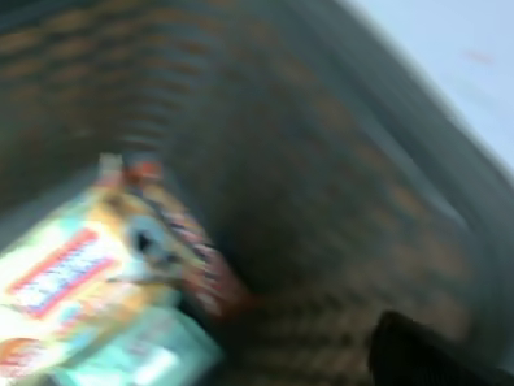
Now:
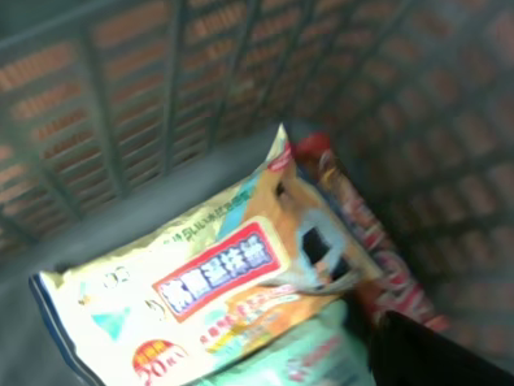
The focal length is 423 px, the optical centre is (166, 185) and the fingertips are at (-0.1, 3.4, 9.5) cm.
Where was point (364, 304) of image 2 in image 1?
[191, 289]
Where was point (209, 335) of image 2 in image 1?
[64, 328]
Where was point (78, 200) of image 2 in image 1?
out of view
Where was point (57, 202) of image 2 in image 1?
out of view
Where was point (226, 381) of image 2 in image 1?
[81, 364]
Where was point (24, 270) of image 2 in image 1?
out of view
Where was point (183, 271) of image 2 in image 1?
[35, 275]
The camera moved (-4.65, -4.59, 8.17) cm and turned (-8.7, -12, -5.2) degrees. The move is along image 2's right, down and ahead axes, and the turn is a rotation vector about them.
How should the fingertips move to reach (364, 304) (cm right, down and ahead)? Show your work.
Match in image 1: (191, 289)
Lens distortion: small
With the camera's turn undone = (191, 289) rotated by (8.7, 12, 5.2) degrees = (274, 231)
Disparity in x = 274 − 364 = -90 px
Pixels from centre = 274 − 166 = 108 px
Depth = (focal length × move right − pixels from centre × move ahead) ÷ disparity = (423 × (-4.65) − 108 × 8.17) ÷ (-90) = (-1966.95 − 882.36) ÷ (-90) = -2849.31 ÷ (-90) = 31.7 cm
Right of the camera = (x − centre x) × depth ÷ focal length = (364 − 166) × 31.7 ÷ 423 = 14.8 cm
Down from the camera = (y − centre y) × depth ÷ focal length = (304 − 185) × 31.7 ÷ 423 = 8.9 cm
From the fingertips = (right, down, depth) − fingertips = (14.8, 8.9, 31.7) − (-0.1, 3.4, 9.5) = (14.9, 5.5, 22.2) cm
If I closed now, would that point be between the fingertips? no
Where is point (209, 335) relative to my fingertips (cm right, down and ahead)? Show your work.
Match in image 1: (64, 328)
Lens distortion: small
With the camera's turn undone = (64, 328) rotated by (8.7, 12, 5.2) degrees = (148, 251)
Disparity in y = 251 − 335 = -84 px
Pixels from centre = 251 − 185 = 66 px
Depth = (focal length × move down − pixels from centre × move ahead) ÷ disparity = (423 × (-4.59) − 66 × 8.17) ÷ (-84) = (-1941.57 − 539.22) ÷ (-84) = -2480.79 ÷ (-84) = 29.5 cm
Right of the camera = (x − centre x) × depth ÷ focal length = (209 − 166) × 29.5 ÷ 423 = 3.0 cm
Down from the camera = (y − centre y) × depth ÷ focal length = (335 − 185) × 29.5 ÷ 423 = 10.5 cm
From the fingertips = (right, down, depth) − fingertips = (3.0, 10.5, 29.5) − (-0.1, 3.4, 9.5) = (3.1, 7.1, 20.0) cm
If I closed now, would that point be between the fingertips? no
